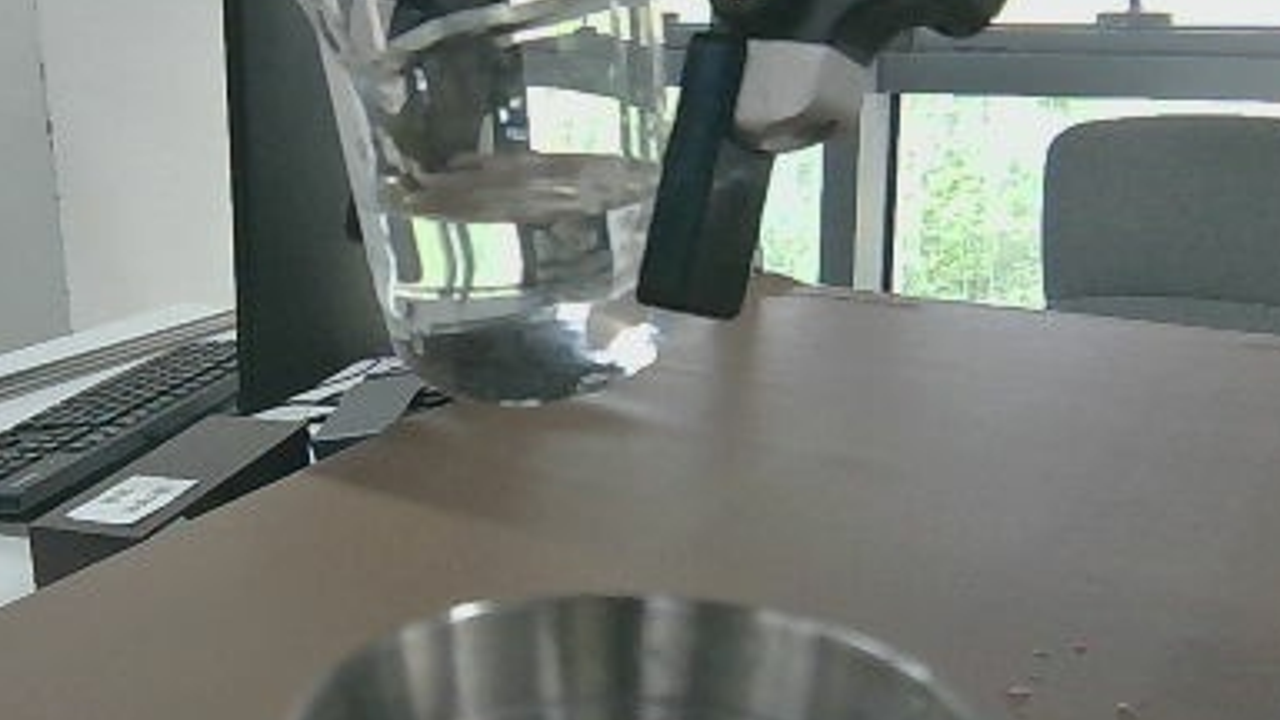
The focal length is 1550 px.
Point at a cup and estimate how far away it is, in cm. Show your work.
Pixel: (485, 18)
Endpoints: (340, 142), (666, 132)
Size in the image = √((666 − 340)² + (142 − 132)²) = 326 px
Physical size ≈ 5.2 cm
Distance = focal length × physical size ÷ size in the image = 1550 × 5.2 ÷ 326 = 24.7 cm
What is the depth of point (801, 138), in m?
0.216
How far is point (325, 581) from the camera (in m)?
0.771
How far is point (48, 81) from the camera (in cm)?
232.3
